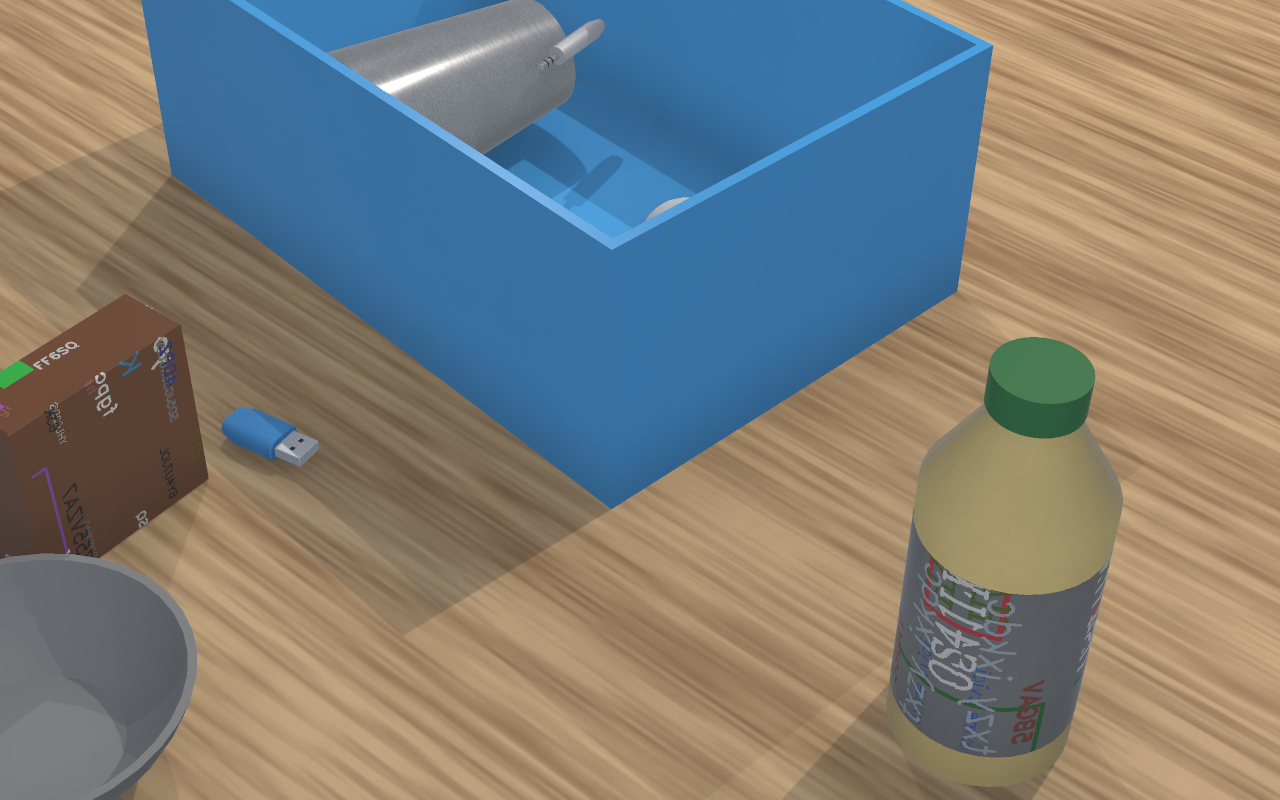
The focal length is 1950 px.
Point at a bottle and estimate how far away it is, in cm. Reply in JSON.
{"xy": [1004, 573], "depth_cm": 57.0}
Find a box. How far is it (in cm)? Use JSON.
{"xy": [97, 433], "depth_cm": 67.8}
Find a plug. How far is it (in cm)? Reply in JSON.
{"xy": [268, 436], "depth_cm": 74.4}
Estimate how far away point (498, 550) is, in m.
0.712
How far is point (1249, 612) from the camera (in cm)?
69.3
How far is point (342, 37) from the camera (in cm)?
92.0
